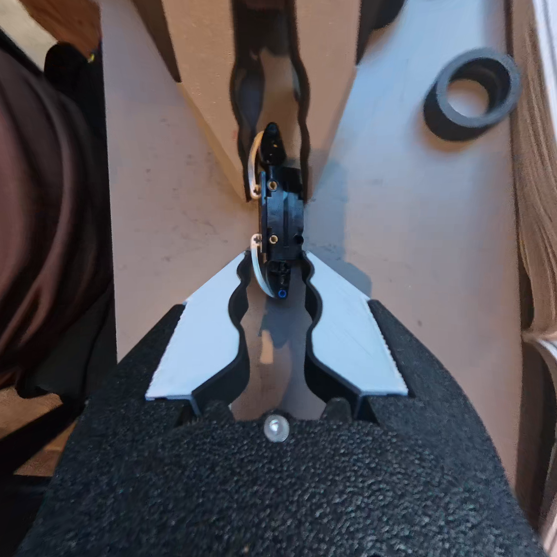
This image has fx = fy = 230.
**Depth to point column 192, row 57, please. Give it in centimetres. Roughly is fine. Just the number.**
9

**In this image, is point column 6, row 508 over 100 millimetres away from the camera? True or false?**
true

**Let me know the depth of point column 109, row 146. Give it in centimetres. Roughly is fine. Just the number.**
17

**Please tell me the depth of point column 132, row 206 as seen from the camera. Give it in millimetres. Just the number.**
167

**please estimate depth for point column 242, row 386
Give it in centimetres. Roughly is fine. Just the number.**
7

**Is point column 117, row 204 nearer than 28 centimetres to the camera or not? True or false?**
true

